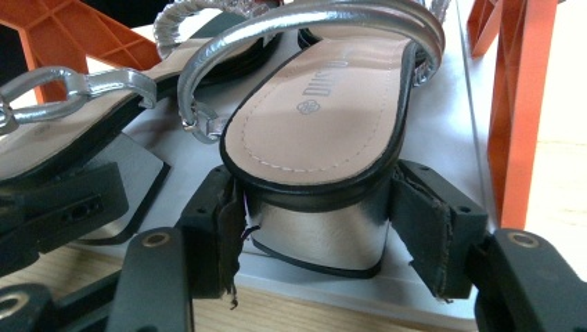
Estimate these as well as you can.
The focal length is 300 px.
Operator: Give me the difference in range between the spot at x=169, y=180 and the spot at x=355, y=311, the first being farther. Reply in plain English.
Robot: Depth-wise, the spot at x=169, y=180 exceeds the spot at x=355, y=311 by 5.9cm.
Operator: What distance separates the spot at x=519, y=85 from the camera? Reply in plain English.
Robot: The camera's distance to the spot at x=519, y=85 comes out to 9.0cm.
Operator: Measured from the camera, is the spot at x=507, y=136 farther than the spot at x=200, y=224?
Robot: yes
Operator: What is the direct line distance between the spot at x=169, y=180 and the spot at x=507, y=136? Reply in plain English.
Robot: Going straight from the spot at x=169, y=180 to the spot at x=507, y=136 covers 15.9cm.
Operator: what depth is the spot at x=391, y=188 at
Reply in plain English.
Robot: The camera is separated from the spot at x=391, y=188 by 8.7cm.
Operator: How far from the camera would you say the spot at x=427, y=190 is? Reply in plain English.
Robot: The spot at x=427, y=190 has a depth from the camera of 7.7cm.
